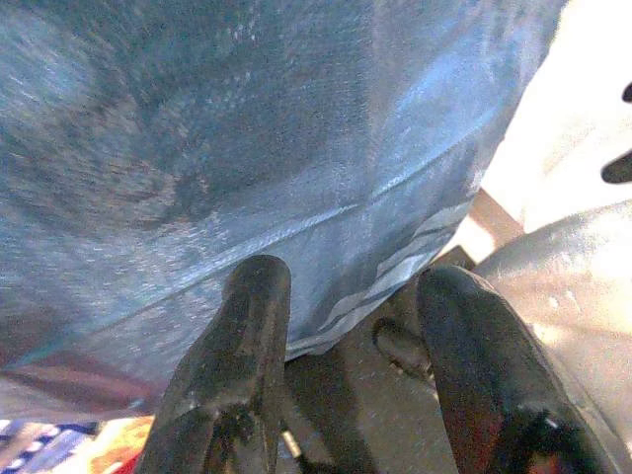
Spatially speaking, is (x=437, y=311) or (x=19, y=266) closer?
(x=437, y=311)

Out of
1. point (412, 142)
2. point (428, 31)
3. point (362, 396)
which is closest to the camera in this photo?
point (428, 31)

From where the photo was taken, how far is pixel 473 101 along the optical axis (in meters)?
0.270

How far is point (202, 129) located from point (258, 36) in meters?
0.038

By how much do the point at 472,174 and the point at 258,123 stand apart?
0.239 m

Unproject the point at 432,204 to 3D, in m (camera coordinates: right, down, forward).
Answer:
(0.092, -0.026, 0.332)

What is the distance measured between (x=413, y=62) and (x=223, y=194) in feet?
0.370

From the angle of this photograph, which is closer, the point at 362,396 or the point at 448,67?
the point at 448,67

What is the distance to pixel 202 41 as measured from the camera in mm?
120

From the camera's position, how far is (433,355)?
92 mm

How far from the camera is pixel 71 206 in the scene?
140 millimetres

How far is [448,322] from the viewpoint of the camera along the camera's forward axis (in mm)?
82

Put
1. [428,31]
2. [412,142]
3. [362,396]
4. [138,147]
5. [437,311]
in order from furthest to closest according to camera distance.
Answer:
[362,396] → [412,142] → [428,31] → [138,147] → [437,311]

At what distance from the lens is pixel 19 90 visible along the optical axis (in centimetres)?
10.1

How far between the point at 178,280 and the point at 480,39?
214mm

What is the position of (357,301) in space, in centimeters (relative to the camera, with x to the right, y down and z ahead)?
(3.8, 6.6, 40.6)

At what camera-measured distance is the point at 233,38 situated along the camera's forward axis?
125 mm

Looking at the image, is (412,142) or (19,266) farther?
(412,142)

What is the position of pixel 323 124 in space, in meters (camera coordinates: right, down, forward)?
(0.002, -0.050, 0.183)

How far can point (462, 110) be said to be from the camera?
26.7cm

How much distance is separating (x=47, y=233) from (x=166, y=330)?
11.0 centimetres

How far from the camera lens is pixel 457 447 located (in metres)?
0.074

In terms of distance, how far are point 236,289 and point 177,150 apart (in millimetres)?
86
